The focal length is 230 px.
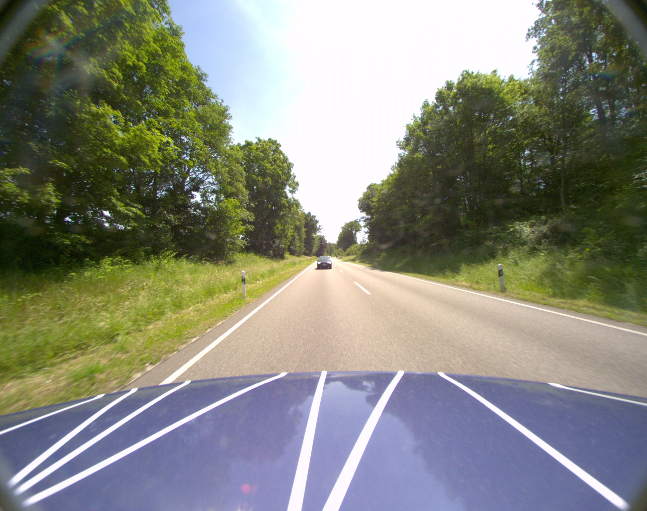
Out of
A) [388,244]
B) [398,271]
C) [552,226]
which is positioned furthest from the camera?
[388,244]

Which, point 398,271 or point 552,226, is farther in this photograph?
point 398,271

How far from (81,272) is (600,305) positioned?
17086mm

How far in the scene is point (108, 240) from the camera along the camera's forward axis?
11.8m

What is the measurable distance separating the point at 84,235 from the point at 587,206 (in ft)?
114

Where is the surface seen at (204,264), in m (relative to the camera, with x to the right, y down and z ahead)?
(-8.85, 0.45, 16.67)

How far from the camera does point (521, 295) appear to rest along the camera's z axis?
834 centimetres

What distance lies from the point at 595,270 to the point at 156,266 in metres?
19.4

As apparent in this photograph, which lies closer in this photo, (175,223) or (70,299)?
(70,299)

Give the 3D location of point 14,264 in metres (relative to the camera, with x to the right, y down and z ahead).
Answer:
(-10.68, 0.22, 7.82)

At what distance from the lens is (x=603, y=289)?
25.6 ft

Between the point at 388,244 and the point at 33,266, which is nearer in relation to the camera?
the point at 33,266

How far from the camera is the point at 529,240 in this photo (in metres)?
15.8

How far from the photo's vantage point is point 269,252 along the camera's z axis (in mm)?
38031

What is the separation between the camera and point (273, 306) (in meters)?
7.76

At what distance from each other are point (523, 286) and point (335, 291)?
789cm

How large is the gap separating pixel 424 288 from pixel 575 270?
6.29 m

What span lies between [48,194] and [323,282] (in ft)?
36.8

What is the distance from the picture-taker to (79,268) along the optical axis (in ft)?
29.8

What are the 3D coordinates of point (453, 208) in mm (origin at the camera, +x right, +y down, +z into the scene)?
(14699, -5592, 25901)

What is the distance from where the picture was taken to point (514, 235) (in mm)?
16168

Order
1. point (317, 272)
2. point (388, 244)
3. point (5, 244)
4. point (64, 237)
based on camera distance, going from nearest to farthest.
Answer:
1. point (64, 237)
2. point (5, 244)
3. point (317, 272)
4. point (388, 244)

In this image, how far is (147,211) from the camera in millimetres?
15352
